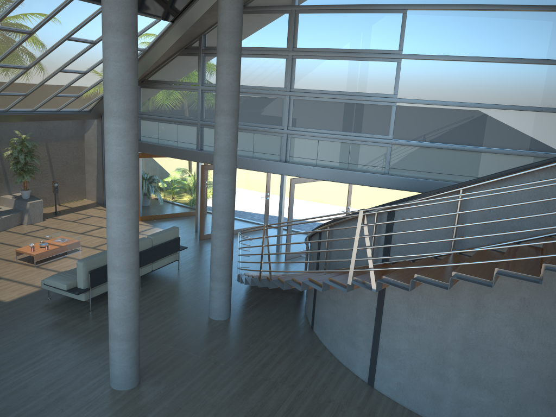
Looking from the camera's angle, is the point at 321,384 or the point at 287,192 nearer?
the point at 321,384

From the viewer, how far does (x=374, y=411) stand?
241 inches

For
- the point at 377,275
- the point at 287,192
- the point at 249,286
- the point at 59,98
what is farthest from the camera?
the point at 287,192

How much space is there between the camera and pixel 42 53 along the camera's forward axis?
9725 millimetres

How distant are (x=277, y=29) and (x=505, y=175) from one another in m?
7.54

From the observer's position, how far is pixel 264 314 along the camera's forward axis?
8.61 m

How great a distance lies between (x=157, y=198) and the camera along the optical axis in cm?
1411

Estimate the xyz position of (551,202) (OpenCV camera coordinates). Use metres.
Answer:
(2.76, -0.06, 4.86)

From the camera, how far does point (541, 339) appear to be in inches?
202

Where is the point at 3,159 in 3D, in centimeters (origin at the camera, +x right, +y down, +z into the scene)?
(-755, -134, 1325)

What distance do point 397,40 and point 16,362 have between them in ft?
29.4

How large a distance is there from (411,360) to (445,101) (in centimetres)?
590

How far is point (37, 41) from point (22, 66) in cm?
103

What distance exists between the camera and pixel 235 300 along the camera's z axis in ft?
29.8

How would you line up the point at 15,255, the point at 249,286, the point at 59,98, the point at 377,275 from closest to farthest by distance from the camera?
the point at 377,275 → the point at 249,286 → the point at 15,255 → the point at 59,98

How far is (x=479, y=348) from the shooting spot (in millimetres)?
5490

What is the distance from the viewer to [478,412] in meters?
5.62

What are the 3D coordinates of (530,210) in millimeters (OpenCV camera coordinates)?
(2609, 25, 4970)

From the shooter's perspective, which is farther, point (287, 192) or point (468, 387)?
point (287, 192)

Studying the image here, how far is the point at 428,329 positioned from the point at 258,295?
4183 millimetres

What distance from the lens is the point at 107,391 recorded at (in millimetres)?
6179

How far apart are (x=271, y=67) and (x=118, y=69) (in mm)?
6459

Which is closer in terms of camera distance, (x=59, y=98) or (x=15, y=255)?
(x=15, y=255)
